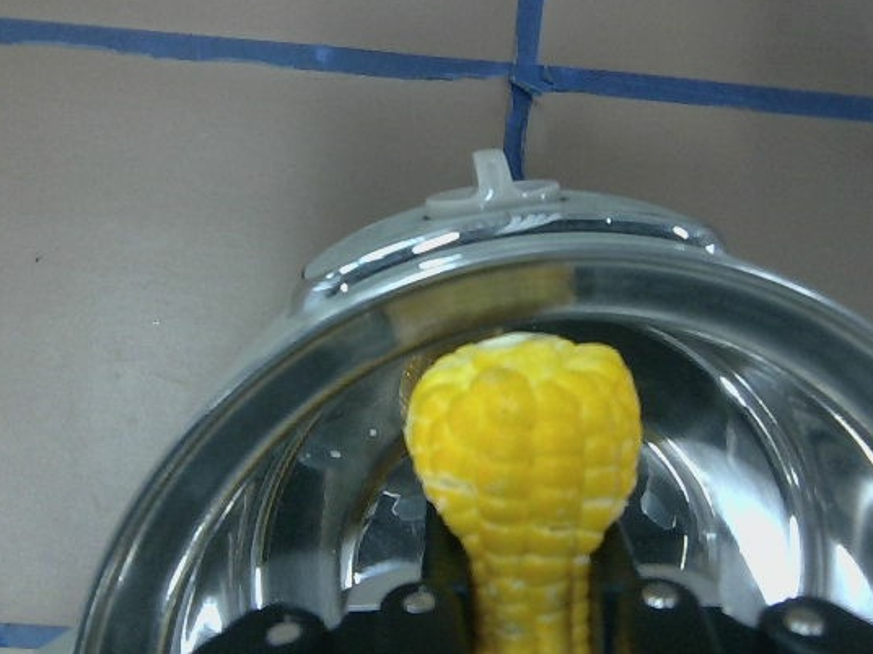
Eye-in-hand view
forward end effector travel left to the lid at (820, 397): 33 millimetres
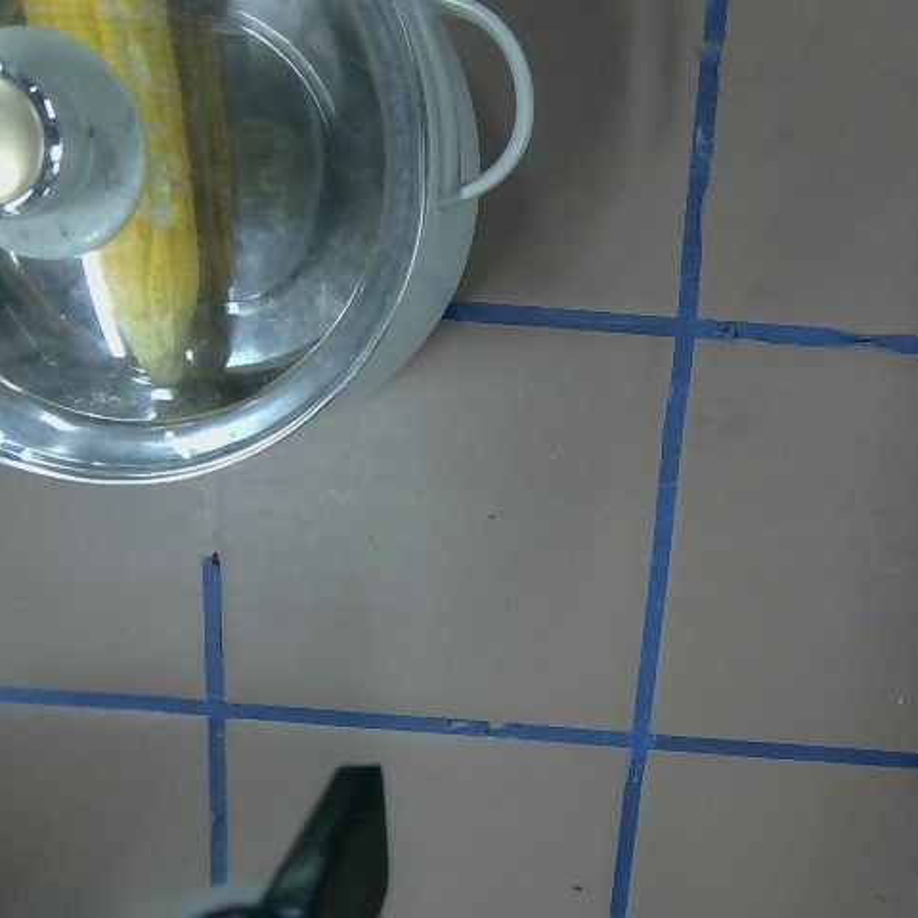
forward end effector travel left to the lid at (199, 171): 220 millimetres
